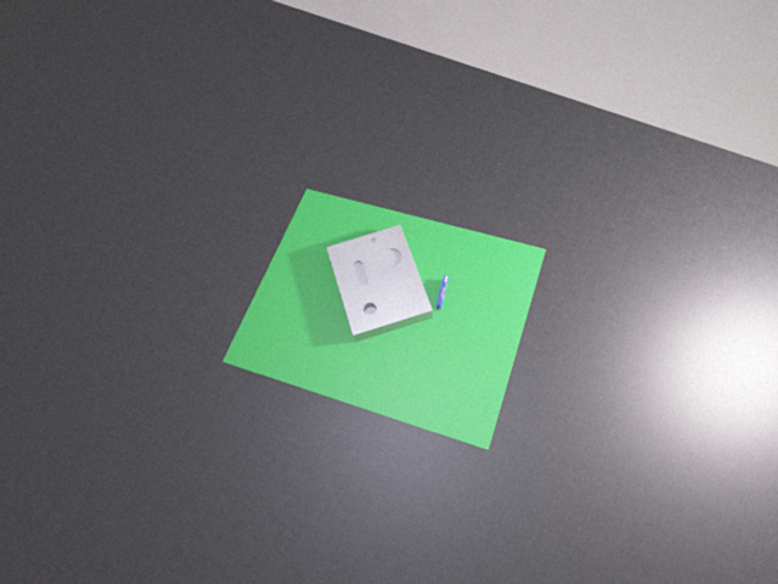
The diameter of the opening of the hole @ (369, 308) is 0.8in.
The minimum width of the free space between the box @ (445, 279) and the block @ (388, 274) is 0.4in.
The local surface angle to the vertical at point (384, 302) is 90°.
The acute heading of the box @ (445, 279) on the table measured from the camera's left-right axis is 75°.
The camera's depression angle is 63°.
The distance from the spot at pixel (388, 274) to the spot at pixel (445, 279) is 3.3in.
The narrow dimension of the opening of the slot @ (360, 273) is 0.6in.
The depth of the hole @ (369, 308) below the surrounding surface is 0.6in.
